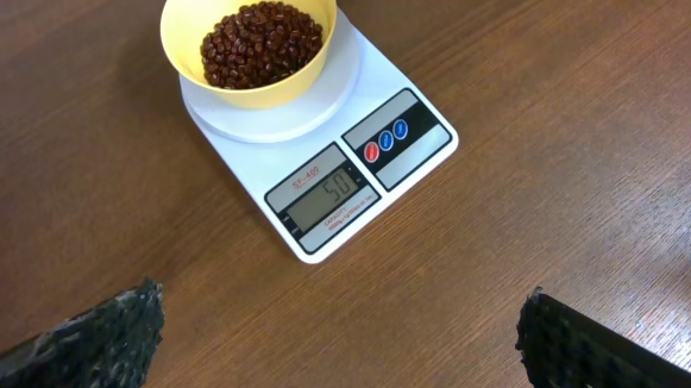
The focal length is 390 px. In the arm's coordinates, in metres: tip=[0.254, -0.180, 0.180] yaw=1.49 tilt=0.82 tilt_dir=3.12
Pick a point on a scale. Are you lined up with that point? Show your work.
Scale: pixel (358, 186)
Spot straight below the gripper: (362, 317)
Gap right in the image ≈ -0.001 m
Gap up in the image ≈ 0.091 m
Image right, in the arm's axes = (cos(yaw), sin(yaw)) = (cos(1.49), sin(1.49)) = (0.081, 0.997)
Image up, in the arm's axes = (-sin(yaw), cos(yaw)) = (-0.997, 0.081)
Move = gap right × image right + gap up × image up = -0.001 × (0.081, 0.997) + 0.091 × (-0.997, 0.081) = (-0.091, 0.006) m
Target = tip + move = (0.254, -0.180) + (-0.091, 0.006) = (0.163, -0.174) m
Distance to move = √((-0.091)² + 0.006²) = 0.091 m
Lined up (within 0.02 m)? 0.091 ≥ 0.02, so no
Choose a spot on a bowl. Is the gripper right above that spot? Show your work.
Bowl: pixel (208, 2)
Spot straight below the gripper: (362, 317)
Gap right in the image ≈ -0.113 m
Gap up in the image ≈ 0.222 m
Image right, in the arm's axes = (cos(yaw), sin(yaw)) = (cos(1.49), sin(1.49)) = (0.081, 0.997)
Image up, in the arm's axes = (-sin(yaw), cos(yaw)) = (-0.997, 0.081)
Move = gap right × image right + gap up × image up = -0.113 × (0.081, 0.997) + 0.222 × (-0.997, 0.081) = (-0.230, -0.095) m
Target = tip + move = (0.254, -0.180) + (-0.230, -0.095) = (0.024, -0.275) m
Distance to move = √((-0.230)² + (-0.095)²) = 0.249 m
Lined up (within 0.02 m)? 0.249 ≥ 0.02, so no
